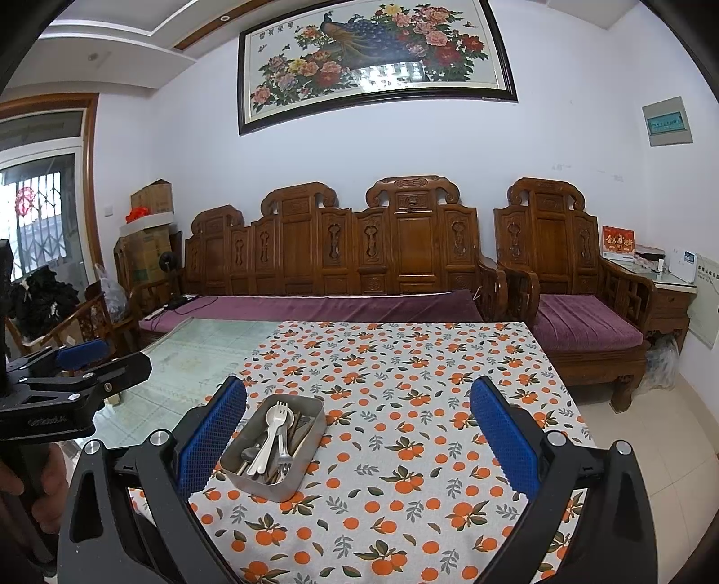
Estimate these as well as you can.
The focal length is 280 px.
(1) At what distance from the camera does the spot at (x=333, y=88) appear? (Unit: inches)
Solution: The spot at (x=333, y=88) has a depth from the camera of 51.9in.
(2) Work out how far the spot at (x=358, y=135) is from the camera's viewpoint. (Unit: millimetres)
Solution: Seen from the camera, the spot at (x=358, y=135) lies at a depth of 1412mm.
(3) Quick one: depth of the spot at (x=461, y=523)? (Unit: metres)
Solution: From the lens, the spot at (x=461, y=523) is about 0.269m away.
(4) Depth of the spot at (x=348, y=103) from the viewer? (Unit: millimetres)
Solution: From the viewpoint of this photo, the spot at (x=348, y=103) is 1343mm away.
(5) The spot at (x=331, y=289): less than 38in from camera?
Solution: No.
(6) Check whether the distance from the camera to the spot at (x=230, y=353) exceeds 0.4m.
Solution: Yes.
